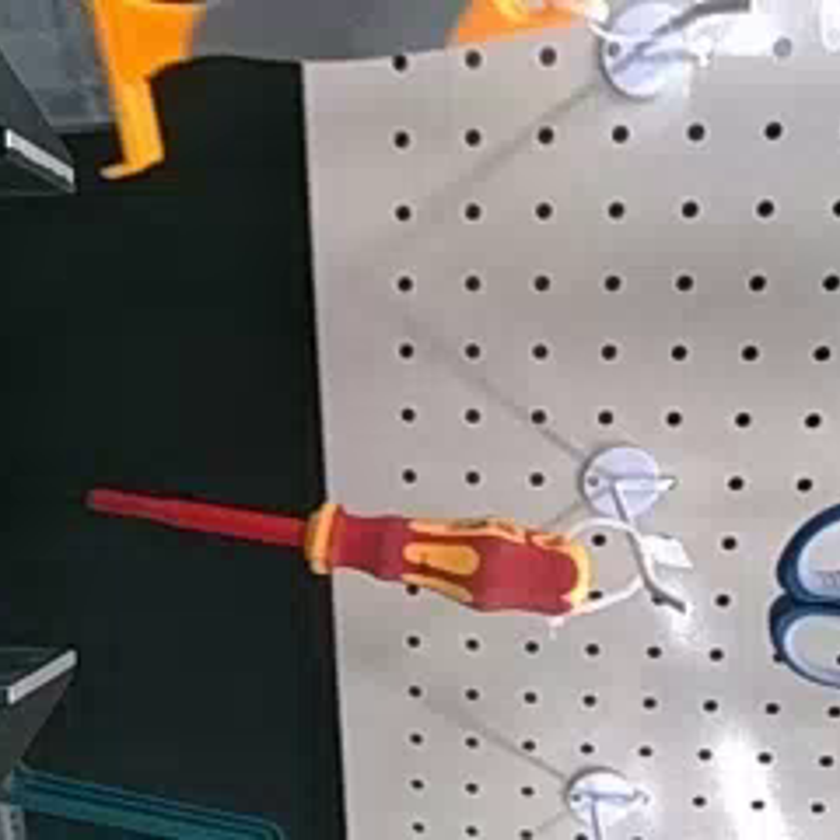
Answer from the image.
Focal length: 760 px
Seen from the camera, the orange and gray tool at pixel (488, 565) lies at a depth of 263 millimeters.
